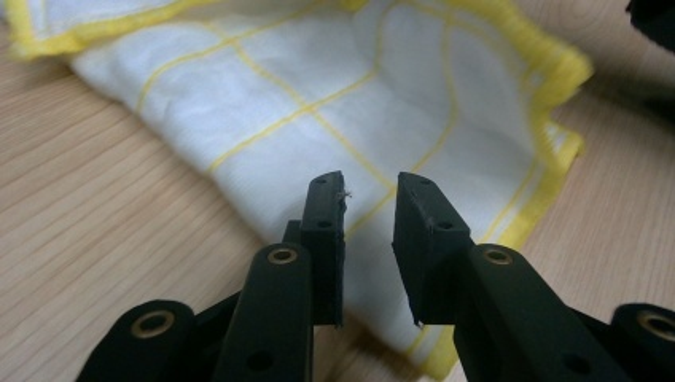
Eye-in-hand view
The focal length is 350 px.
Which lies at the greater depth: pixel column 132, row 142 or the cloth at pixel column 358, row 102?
The cloth at pixel column 358, row 102 lies farther out.
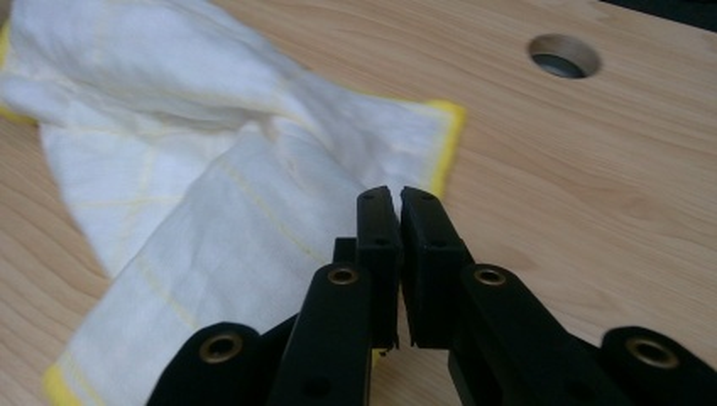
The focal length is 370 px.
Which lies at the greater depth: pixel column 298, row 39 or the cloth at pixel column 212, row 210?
Pixel column 298, row 39 lies farther out.
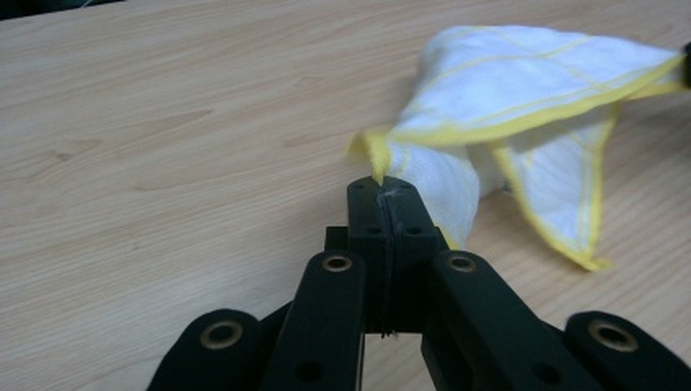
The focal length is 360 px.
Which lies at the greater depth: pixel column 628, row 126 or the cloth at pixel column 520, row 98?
Pixel column 628, row 126 lies farther out.
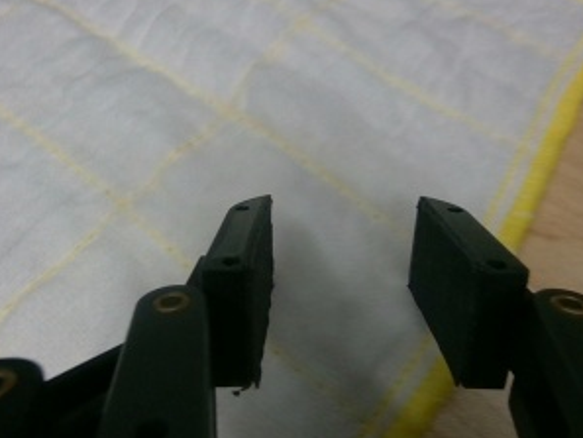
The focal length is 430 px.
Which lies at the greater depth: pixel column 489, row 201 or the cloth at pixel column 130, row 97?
The cloth at pixel column 130, row 97 lies farther out.
